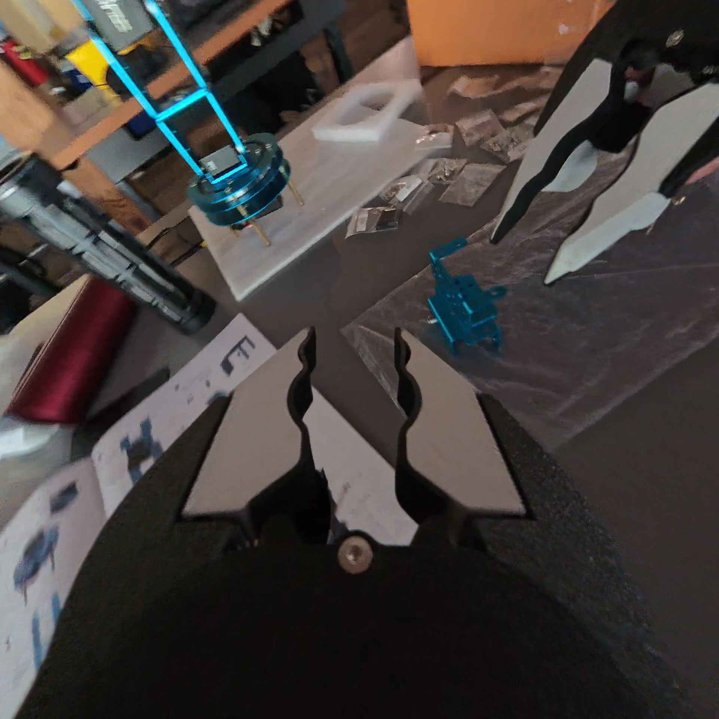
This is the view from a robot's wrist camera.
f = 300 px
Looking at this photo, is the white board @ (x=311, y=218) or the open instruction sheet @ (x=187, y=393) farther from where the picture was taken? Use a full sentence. Seen from the camera, of the white board @ (x=311, y=218) and the open instruction sheet @ (x=187, y=393) the further one is the white board.
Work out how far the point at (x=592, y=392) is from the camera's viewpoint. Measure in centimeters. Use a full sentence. The point at (x=592, y=392) appears at a camera distance of 18.7cm.
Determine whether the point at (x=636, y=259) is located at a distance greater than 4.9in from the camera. Yes
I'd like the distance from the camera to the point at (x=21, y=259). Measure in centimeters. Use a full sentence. Measured from the camera, the point at (x=21, y=259) is 165.1cm away.
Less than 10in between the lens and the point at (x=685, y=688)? Yes
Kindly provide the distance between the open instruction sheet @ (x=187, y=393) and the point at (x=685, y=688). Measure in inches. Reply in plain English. Straight-line distance, the open instruction sheet @ (x=187, y=393) to the point at (x=685, y=688): 14.9in.
